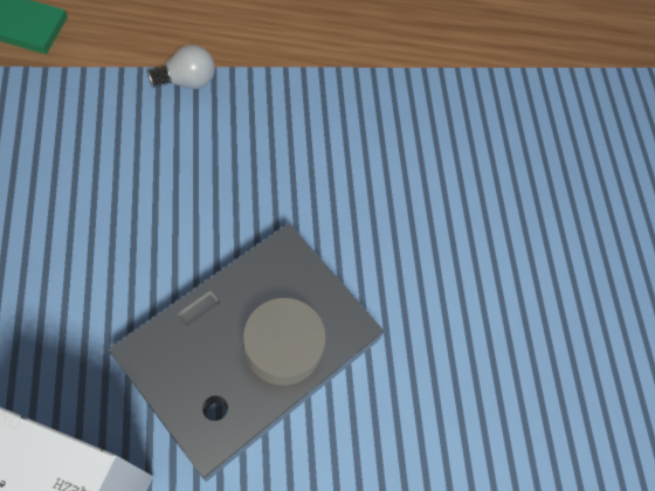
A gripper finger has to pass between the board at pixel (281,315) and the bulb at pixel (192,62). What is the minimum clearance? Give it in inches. around 4.2 in
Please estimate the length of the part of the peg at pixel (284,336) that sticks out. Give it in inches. around 0.7 in
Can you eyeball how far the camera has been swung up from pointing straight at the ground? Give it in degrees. around 25°
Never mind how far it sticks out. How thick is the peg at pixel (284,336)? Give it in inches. around 1.5 in
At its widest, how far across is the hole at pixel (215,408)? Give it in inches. around 0.5 in
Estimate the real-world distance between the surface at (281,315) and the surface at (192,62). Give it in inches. around 6.6 in
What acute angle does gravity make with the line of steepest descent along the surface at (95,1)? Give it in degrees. around 90°
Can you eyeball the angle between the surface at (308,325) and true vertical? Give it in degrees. around 90°
